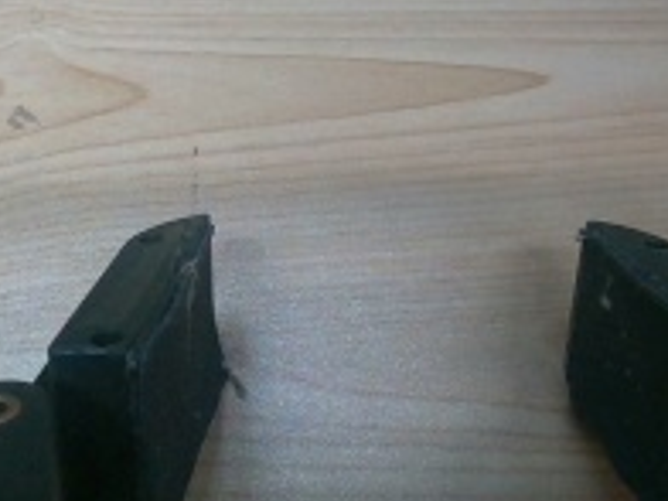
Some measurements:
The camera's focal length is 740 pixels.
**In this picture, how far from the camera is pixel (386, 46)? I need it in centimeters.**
Roughly 13.9 centimeters.

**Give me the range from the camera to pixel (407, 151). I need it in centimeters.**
Roughly 12.7 centimeters.

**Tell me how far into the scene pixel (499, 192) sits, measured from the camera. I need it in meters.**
Roughly 0.124 meters.

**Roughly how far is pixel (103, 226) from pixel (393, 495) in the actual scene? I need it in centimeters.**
Roughly 6.1 centimeters.

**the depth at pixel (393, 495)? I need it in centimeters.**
Roughly 9.9 centimeters.

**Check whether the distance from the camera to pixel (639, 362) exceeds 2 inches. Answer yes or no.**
Yes.

